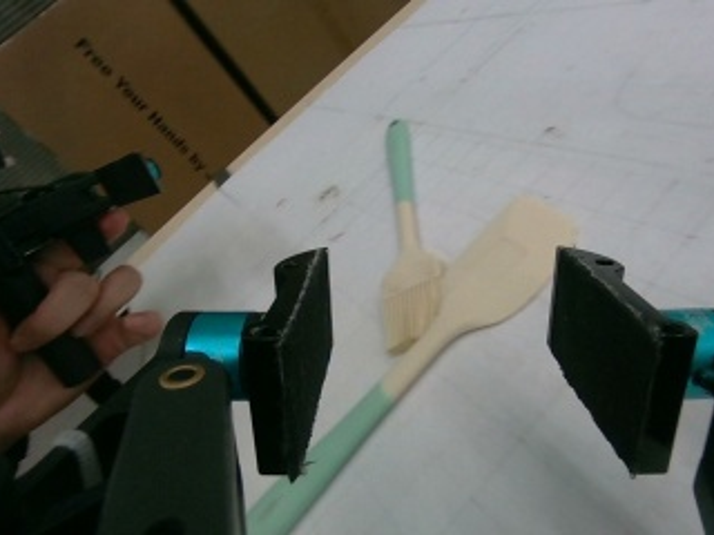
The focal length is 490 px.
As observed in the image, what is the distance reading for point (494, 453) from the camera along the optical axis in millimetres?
155

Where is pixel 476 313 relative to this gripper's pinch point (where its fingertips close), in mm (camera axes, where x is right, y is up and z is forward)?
(32, -13, 85)

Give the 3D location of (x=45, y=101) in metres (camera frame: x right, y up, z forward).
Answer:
(-0.979, 0.526, 1.597)

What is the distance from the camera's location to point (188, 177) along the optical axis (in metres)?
1.84

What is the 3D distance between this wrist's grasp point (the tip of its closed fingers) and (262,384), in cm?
4.9

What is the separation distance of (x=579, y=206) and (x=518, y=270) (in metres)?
0.04

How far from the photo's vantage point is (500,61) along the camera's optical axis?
0.33 metres

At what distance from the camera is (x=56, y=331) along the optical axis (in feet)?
0.92

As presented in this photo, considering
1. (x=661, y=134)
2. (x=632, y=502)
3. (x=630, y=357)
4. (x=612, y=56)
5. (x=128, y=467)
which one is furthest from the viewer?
(x=612, y=56)

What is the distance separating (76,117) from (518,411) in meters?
1.85

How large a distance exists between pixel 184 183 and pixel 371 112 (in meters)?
1.59

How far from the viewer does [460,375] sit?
0.600 feet

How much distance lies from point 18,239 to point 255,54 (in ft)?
5.53

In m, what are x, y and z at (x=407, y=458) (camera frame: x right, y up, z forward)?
(0.018, -0.069, 0.173)

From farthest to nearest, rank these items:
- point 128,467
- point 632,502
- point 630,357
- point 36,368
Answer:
point 36,368 → point 632,502 → point 630,357 → point 128,467

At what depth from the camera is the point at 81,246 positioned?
0.29 meters

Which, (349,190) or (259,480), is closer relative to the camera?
(259,480)

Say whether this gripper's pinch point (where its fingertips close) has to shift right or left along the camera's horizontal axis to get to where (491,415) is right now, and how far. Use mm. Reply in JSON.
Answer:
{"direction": "right", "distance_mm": 29}

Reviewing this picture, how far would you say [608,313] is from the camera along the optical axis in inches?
3.14

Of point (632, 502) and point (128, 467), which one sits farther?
point (632, 502)

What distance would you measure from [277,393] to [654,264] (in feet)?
0.49

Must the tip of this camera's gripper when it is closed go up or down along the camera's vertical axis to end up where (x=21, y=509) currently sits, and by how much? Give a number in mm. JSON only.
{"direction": "down", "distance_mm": 22}

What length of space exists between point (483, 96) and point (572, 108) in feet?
0.24

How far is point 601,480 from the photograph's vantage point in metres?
0.13

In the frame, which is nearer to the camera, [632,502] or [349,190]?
[632,502]

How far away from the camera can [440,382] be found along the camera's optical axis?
0.19 metres

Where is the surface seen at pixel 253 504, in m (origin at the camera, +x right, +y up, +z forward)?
(-0.042, -0.097, 0.201)
